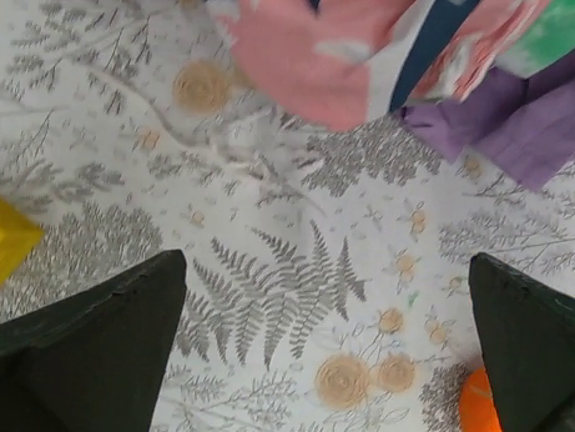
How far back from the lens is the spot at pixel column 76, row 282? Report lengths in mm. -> roughly 348 mm
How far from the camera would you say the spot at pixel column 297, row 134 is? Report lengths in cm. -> roughly 35.8 cm
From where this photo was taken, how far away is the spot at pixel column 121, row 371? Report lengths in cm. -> roughly 11.3 cm
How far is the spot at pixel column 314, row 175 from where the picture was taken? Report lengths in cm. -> roughly 35.9 cm
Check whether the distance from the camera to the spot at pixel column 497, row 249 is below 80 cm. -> yep
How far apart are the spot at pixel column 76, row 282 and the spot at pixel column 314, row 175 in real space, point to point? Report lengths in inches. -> roughly 7.1 in
